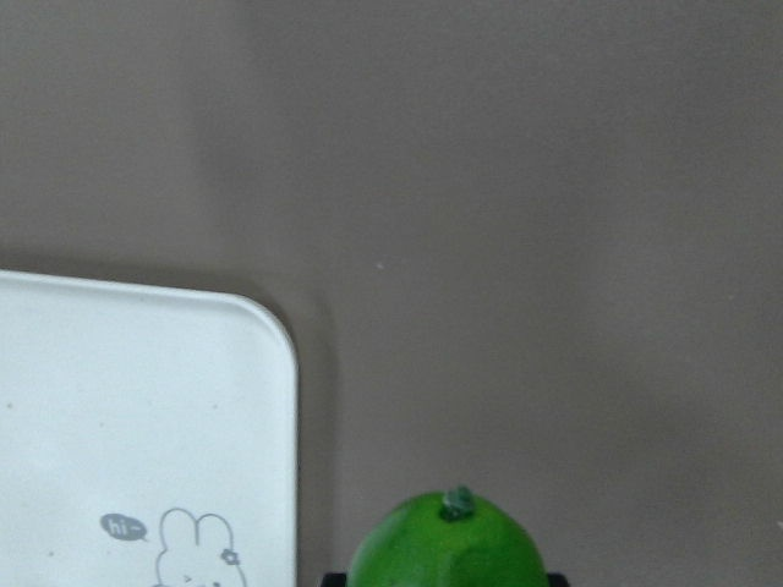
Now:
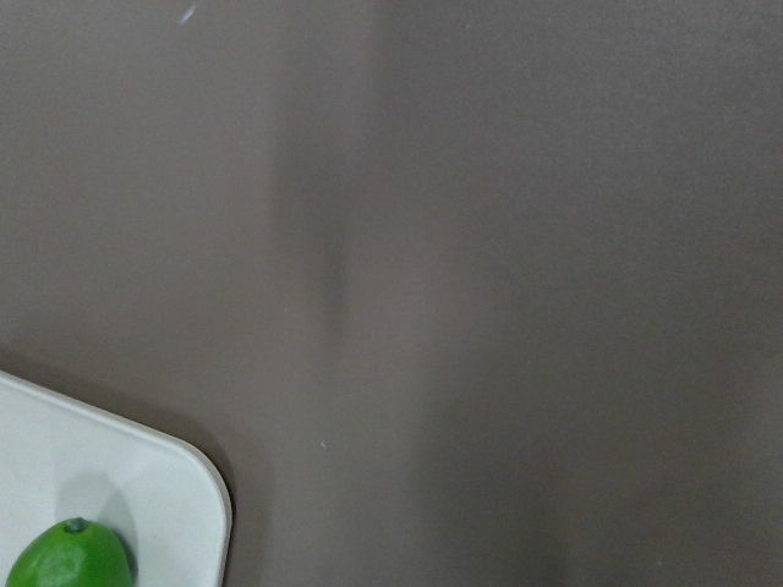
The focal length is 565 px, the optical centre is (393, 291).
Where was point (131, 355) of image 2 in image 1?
[155, 220]
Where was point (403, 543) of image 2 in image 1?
[476, 345]
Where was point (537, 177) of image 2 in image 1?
out of view
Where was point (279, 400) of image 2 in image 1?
[326, 229]
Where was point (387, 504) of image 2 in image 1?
[455, 309]
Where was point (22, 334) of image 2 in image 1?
[27, 228]
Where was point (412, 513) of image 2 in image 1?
[482, 311]
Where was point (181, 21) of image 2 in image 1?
out of view
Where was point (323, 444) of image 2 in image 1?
[380, 264]
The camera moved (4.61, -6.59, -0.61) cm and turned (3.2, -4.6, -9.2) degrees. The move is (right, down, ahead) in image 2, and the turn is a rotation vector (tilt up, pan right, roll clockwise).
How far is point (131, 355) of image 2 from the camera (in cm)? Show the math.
Same point in image 1: (155, 220)
Lens distortion: small
Without the rotation = (155, 220) rotated by (-3.2, 4.6, 9.2) degrees = (219, 221)
Disparity in y = 221 - 355 = -134 px
Pixels from centre = 221 - 291 = -70 px
Depth = (focal length * move down - pixels from centre * move ahead) / disparity = (565 * (-6.59) - (-70) * (-0.61)) / (-134) = (-3723.35 - 42.7) / (-134) = -3766.05 / (-134) = 28.1 cm
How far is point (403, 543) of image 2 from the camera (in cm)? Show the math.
Same point in image 1: (476, 345)
Lens distortion: small
Without the rotation = (476, 345) rotated by (-3.2, 4.6, 9.2) degrees = (511, 395)
Disparity in y = 395 - 543 = -148 px
Pixels from centre = 395 - 291 = 104 px
Depth = (focal length * move down - pixels from centre * move ahead) / disparity = (565 * (-6.59) - 104 * (-0.61)) / (-148) = (-3723.35 - (-63.44)) / (-148) = -3659.91 / (-148) = 24.7 cm
